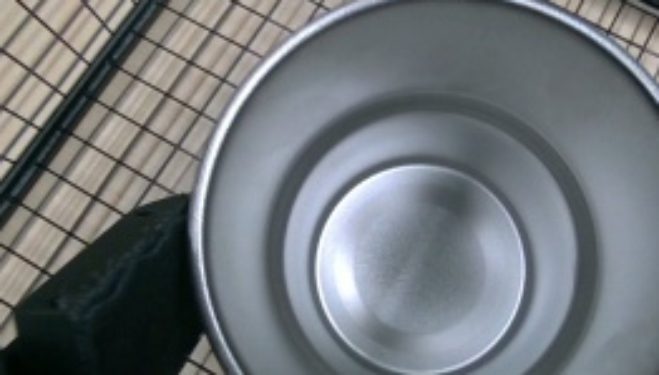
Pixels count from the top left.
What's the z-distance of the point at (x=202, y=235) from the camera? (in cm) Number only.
8

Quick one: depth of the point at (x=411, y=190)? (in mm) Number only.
106

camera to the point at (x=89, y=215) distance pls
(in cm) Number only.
18

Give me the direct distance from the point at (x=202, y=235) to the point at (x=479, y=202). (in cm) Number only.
5

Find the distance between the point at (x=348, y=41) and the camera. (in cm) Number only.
9

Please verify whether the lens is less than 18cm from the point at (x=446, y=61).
Yep.

